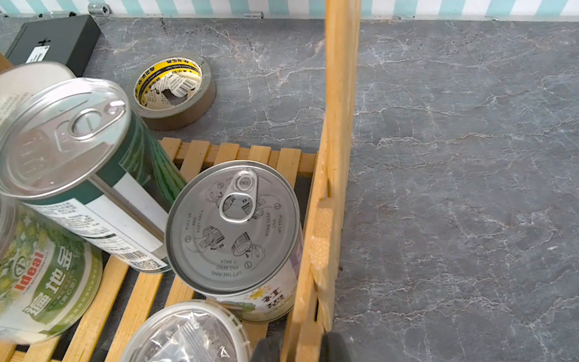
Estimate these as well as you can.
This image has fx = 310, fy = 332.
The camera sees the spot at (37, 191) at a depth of 15.9 cm.
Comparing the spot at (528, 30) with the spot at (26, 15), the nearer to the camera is the spot at (528, 30).
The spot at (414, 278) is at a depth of 24.5 cm.
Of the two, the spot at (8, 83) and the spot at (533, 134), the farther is the spot at (533, 134).
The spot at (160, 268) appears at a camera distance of 25.7 cm.
